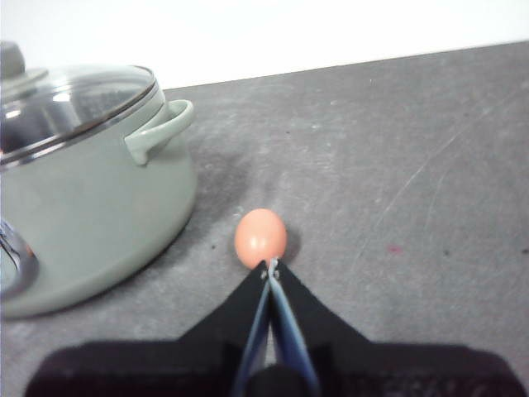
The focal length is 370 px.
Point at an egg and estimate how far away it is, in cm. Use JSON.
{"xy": [261, 237], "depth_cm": 29.0}
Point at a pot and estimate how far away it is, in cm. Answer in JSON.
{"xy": [83, 215], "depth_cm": 26.3}
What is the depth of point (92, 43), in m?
0.815
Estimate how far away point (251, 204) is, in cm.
39.3
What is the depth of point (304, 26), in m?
0.715
